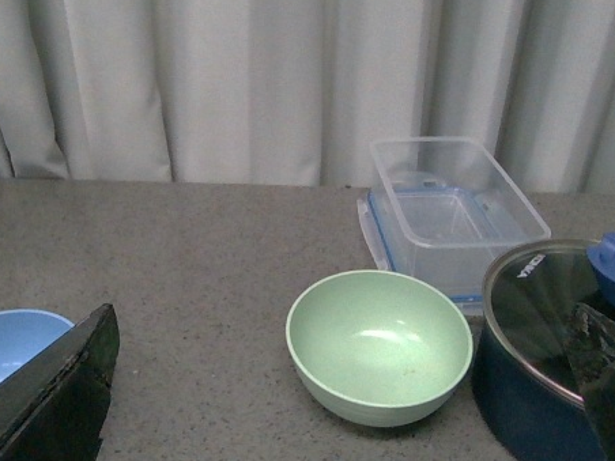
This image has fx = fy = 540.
Prompt: sideways move needed to align with the green bowl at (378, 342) (mm)?
Response: 65 mm to the right

Prompt: What distance along the pointing axis separates the jaws from the green bowl (mm)?
Response: 247 mm

Prompt: Estimate the vertical offset, in the gripper's own frame, from the end-effector axis to the green bowl. Answer in mm.
Response: 254 mm down

